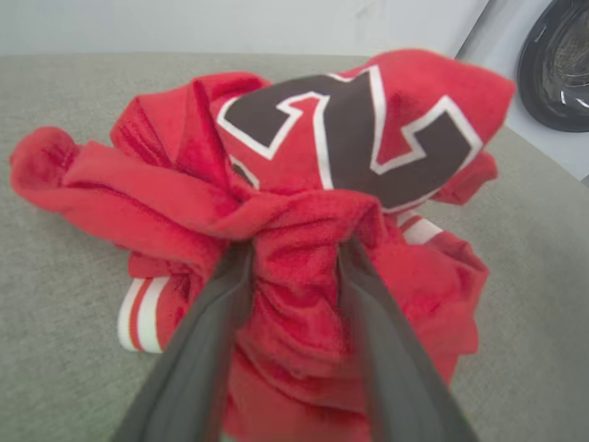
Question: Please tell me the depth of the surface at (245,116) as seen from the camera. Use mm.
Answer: roughly 94 mm

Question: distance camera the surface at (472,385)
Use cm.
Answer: roughly 14.9 cm

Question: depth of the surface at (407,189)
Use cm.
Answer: roughly 9.4 cm

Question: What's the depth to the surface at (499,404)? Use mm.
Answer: roughly 148 mm

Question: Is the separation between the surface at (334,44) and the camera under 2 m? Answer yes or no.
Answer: yes

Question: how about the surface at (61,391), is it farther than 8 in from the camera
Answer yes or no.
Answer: no

